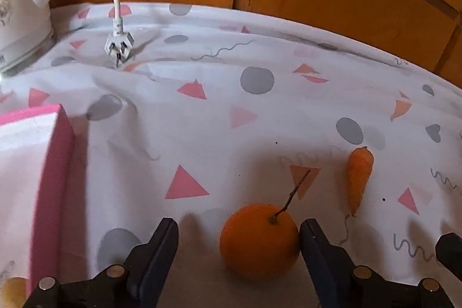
Question: The tangerine at <259, 249> — how wide is it in reality? (in millimeters) Digits only.
Answer: 37

